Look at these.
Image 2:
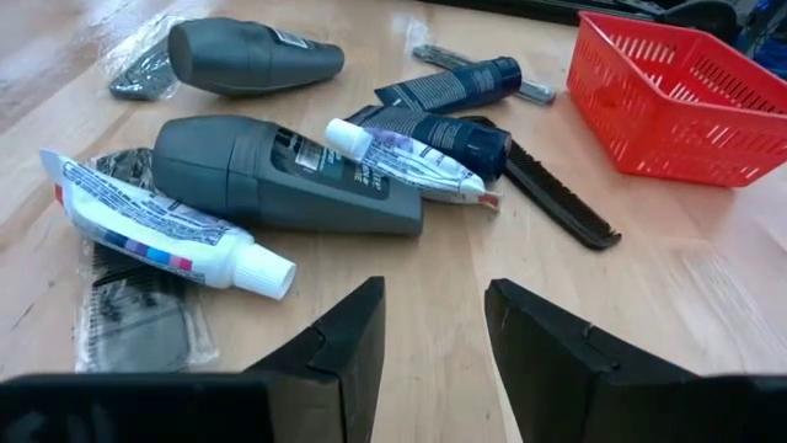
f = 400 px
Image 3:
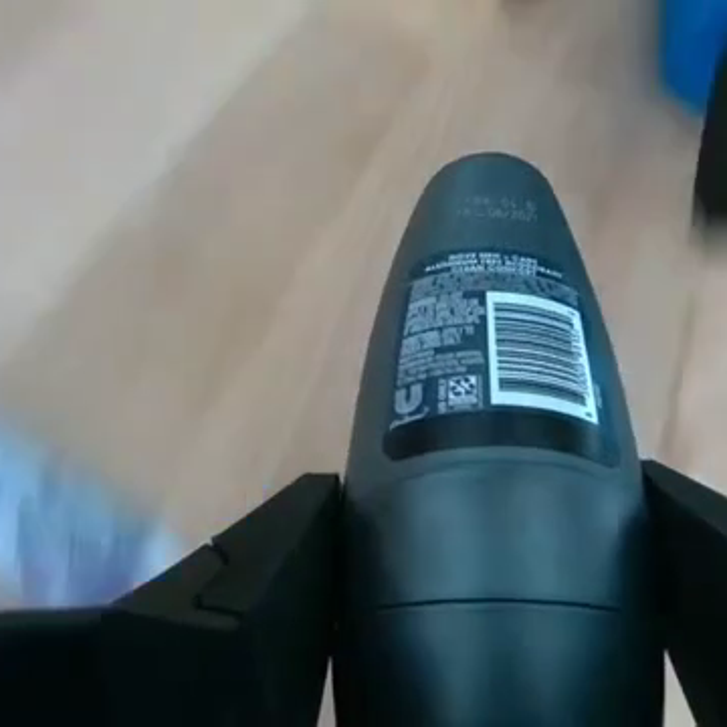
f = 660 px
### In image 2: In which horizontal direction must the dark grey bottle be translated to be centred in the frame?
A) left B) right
B)

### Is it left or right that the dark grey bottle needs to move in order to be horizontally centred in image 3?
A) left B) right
A)

